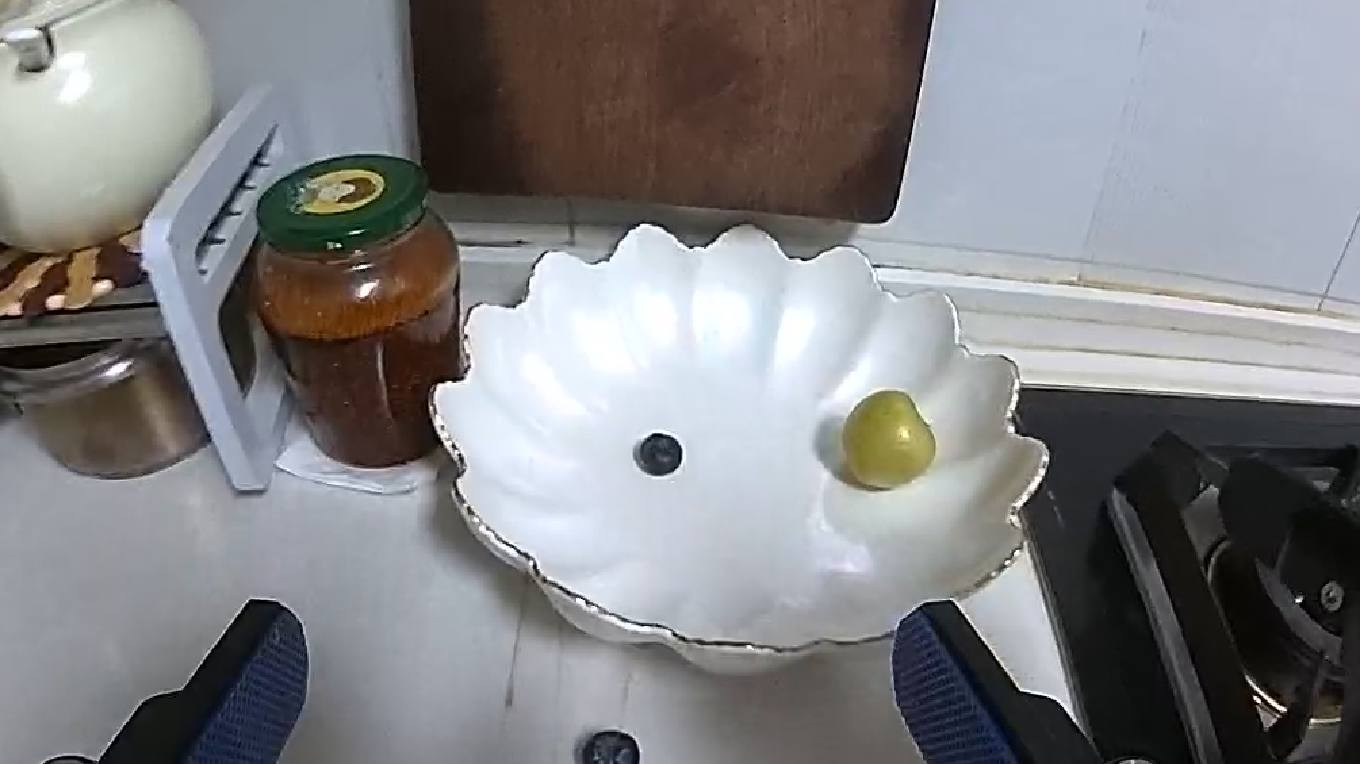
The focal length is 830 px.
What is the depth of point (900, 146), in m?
0.41
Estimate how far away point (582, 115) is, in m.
0.42
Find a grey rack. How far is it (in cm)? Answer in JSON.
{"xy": [218, 279], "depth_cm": 35.1}
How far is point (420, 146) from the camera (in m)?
0.44
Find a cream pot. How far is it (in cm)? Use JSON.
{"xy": [69, 116], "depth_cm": 30.9}
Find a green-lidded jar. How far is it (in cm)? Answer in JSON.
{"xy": [360, 306], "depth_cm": 35.8}
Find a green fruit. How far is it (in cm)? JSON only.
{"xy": [891, 438], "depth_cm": 38.3}
